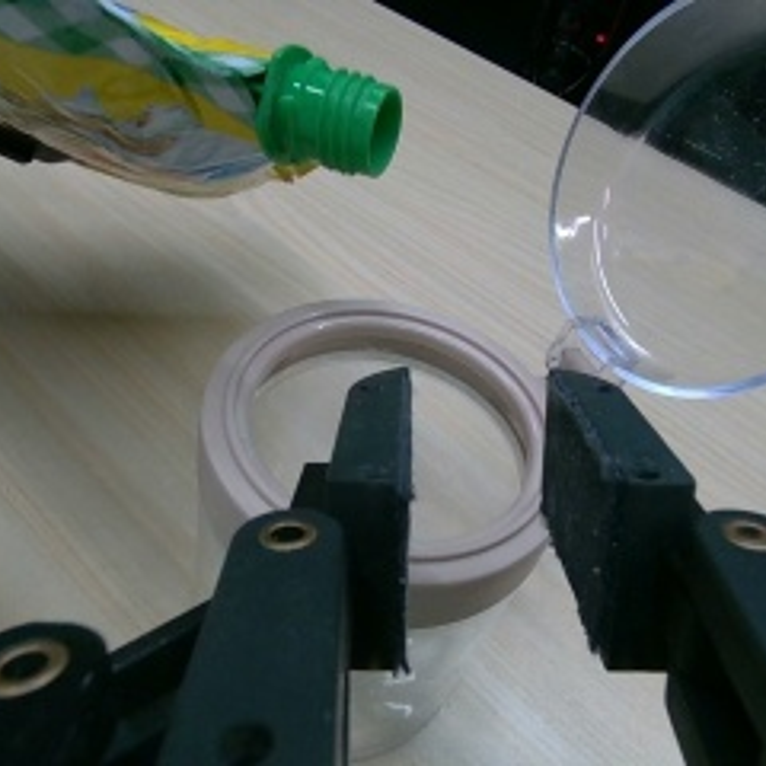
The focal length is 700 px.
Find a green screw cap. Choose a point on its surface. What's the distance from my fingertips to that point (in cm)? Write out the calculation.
Where the fingertips would meet: at (475, 423), depth: about 11.2 cm
Green screw cap: at (330, 113), depth: about 11.5 cm
Forward = object depth - fingertip depth = 11.5 - 11.2 = 0.3 cm
Right of the fingertips: about -2.4 cm
Down from the fingertips: about -5.1 cm
Straight-line distance = sqrt(forward^2 + right^2 + down^2) = sqrt(0.3^2 + (-2.4)^2 + (-5.1)^2) = 5.6 cm
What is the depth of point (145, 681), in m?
0.065
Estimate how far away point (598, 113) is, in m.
0.155
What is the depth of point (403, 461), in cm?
8.3
